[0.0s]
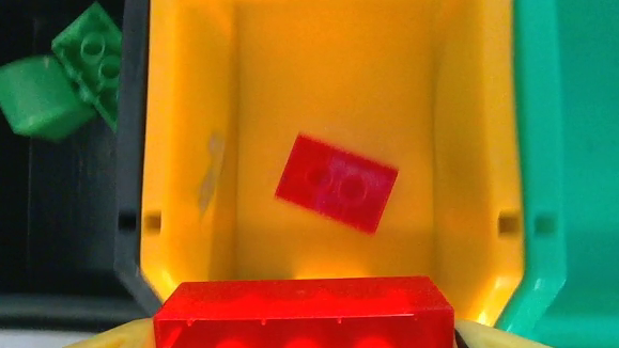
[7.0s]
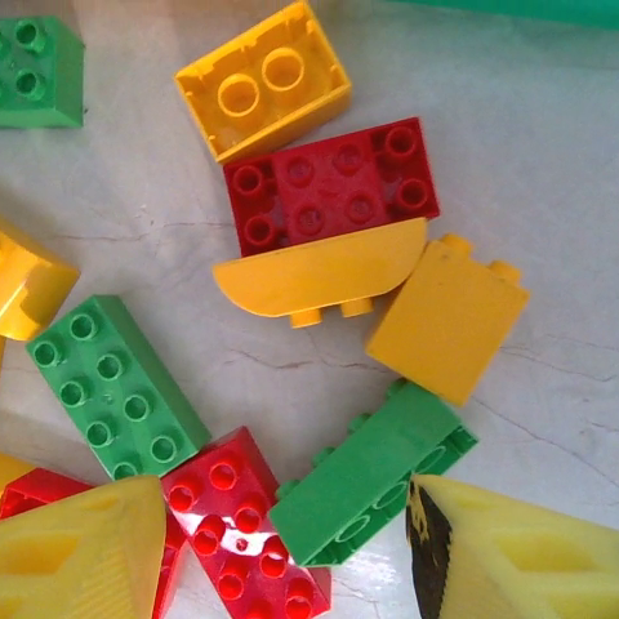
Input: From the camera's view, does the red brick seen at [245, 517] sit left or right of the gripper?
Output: left
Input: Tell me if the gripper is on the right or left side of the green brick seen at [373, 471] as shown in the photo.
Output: left
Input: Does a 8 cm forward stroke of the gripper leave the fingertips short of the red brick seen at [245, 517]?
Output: No
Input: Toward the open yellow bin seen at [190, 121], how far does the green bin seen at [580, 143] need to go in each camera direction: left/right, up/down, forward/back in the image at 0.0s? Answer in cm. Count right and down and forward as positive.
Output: (-17.4, -0.4, -3.8)
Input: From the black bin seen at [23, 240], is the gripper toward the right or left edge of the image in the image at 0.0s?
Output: right
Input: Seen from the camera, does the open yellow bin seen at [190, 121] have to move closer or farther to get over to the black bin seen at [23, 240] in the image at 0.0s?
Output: farther
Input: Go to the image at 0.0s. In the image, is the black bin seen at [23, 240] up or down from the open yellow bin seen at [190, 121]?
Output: down
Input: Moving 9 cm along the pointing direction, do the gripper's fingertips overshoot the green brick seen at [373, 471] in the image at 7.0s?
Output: Yes
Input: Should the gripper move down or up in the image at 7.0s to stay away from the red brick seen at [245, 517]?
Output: up
